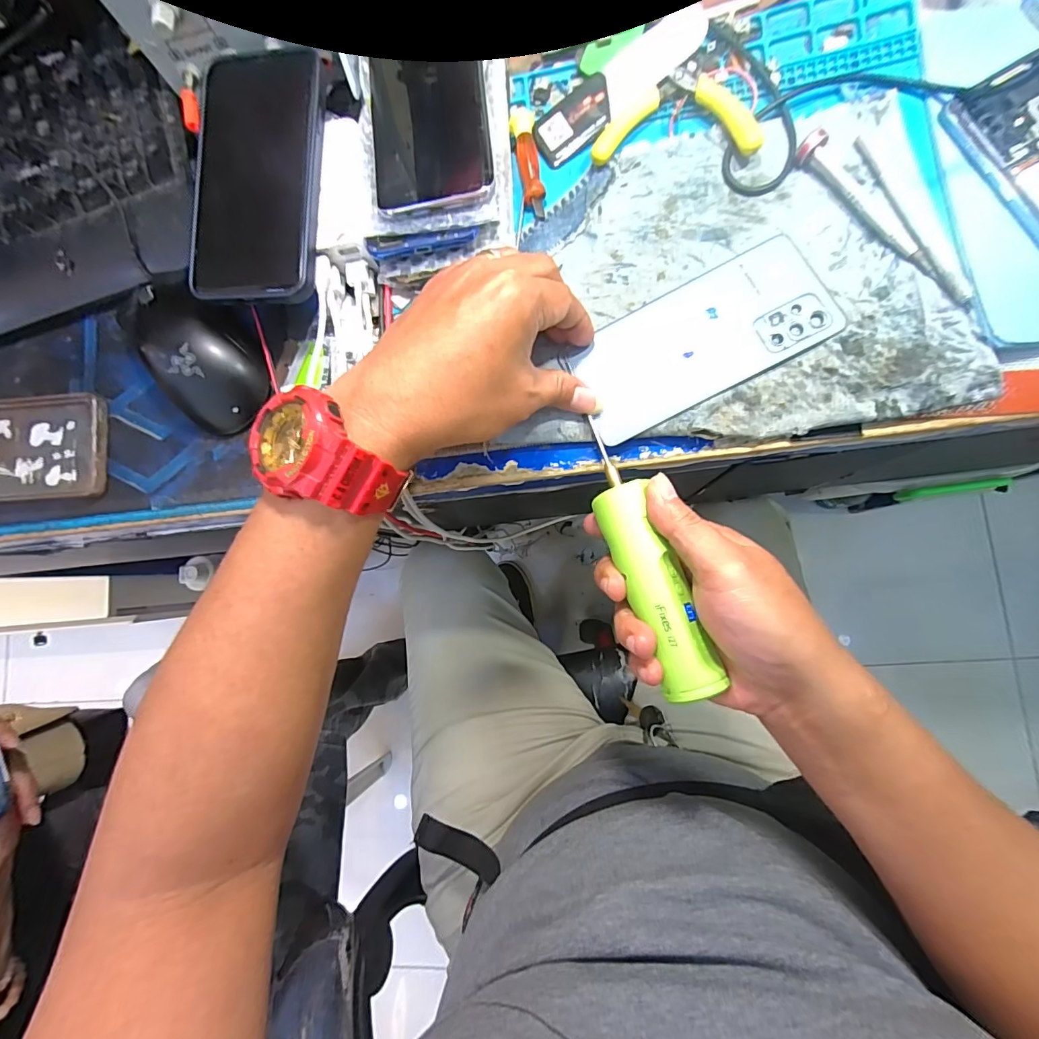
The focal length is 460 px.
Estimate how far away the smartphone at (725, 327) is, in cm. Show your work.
Edge pixels: (593, 425), (836, 303)
Actual size across the view ≈ 16.8 cm
Size in pixels = √((836 - 593)² + (425 - 303)²) = 272 px
Depth = focal length · actual size / size in pixels = 460 · 16.8 / 272 = 28.4 cm
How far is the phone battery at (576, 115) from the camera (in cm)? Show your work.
Edge pixels: (539, 151), (607, 89)
Actual size across the view ≈ 6.1 cm
Size in pixels = √((607 - 539)² + (151 - 89)²) = 92 px
Depth = focal length · actual size / size in pixels = 460 · 6.1 / 92 = 30.5 cm
